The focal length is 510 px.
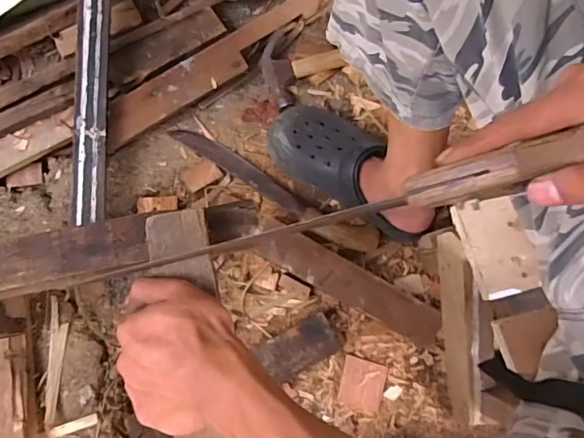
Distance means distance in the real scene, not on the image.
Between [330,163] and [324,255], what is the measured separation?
13.4 cm

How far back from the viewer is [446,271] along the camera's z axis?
0.65 m

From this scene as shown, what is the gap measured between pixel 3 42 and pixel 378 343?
2.406ft

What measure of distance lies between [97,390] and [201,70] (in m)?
0.50

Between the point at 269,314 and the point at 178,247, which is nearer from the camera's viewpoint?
the point at 178,247

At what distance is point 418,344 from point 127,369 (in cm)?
50.8

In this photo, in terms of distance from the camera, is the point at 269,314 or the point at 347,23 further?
the point at 269,314

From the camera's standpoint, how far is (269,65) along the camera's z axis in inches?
31.45

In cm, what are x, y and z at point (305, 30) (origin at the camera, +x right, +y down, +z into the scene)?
(2.2, -31.5, 82.6)

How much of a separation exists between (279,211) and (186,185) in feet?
0.50

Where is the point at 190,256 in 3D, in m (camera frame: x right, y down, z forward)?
(-0.084, 0.030, 0.411)

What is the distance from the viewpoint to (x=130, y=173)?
0.78 meters

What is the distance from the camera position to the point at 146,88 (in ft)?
2.44

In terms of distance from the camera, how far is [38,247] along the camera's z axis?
0.43 metres

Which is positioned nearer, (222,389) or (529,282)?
(222,389)

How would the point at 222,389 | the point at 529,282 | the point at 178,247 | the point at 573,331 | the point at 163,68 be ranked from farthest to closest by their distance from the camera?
1. the point at 163,68
2. the point at 529,282
3. the point at 573,331
4. the point at 178,247
5. the point at 222,389

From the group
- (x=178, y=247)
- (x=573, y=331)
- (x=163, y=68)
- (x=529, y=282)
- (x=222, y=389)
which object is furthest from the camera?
(x=163, y=68)

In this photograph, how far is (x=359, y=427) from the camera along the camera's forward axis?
30.03 inches

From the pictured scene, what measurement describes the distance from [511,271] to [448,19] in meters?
0.27

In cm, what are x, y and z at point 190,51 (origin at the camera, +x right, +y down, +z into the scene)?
(-16.2, -26.6, 77.0)

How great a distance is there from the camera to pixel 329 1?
81.2 cm

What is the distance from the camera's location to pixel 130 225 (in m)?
0.44

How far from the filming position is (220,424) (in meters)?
0.34
